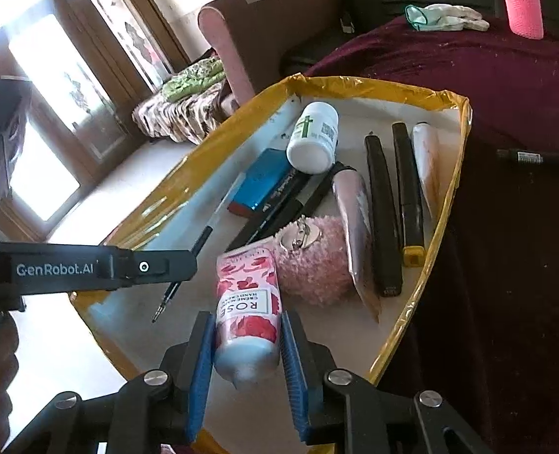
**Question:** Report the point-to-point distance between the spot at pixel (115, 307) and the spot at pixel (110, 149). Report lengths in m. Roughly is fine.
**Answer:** 2.9 metres

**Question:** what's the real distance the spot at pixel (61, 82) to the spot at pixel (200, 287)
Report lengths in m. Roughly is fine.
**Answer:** 3.0 metres

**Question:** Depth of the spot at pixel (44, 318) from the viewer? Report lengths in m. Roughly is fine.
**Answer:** 1.4 metres

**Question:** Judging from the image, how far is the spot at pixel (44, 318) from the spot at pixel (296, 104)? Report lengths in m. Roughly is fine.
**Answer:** 2.0 metres

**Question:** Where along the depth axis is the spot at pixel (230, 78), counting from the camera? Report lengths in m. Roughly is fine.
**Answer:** 1.3 metres

